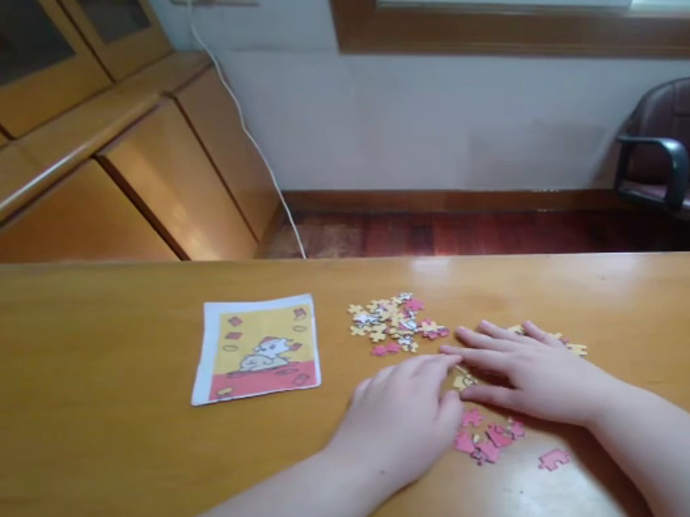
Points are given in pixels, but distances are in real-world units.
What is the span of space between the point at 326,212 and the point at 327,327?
60.38 inches

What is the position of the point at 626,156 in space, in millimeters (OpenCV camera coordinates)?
(971, -490, 1344)

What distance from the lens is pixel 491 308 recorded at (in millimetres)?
421

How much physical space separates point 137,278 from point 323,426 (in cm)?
35.0

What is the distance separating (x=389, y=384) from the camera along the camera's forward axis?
0.293 metres

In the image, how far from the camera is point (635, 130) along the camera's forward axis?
134.4cm

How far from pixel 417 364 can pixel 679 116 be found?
1.639m

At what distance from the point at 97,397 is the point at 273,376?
14.0 cm

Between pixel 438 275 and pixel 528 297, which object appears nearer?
pixel 528 297

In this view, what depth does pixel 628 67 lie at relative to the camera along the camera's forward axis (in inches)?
53.60

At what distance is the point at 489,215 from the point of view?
1.787m

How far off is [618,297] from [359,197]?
158.7 centimetres

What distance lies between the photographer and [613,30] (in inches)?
50.59

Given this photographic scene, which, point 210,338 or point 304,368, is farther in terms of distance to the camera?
point 210,338

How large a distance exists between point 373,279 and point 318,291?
0.065 m

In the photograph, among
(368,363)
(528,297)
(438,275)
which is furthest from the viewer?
(438,275)

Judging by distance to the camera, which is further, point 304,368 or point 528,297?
point 528,297

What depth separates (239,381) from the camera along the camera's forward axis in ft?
1.276

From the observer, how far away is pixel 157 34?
5.255 ft

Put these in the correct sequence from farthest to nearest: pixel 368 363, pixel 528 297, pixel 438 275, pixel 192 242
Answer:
pixel 192 242 > pixel 438 275 > pixel 528 297 > pixel 368 363

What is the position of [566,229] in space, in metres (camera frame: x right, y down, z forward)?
(0.924, -0.179, 1.629)

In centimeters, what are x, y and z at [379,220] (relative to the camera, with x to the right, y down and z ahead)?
(15.3, -21.0, 182.8)

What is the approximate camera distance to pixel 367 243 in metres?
1.721
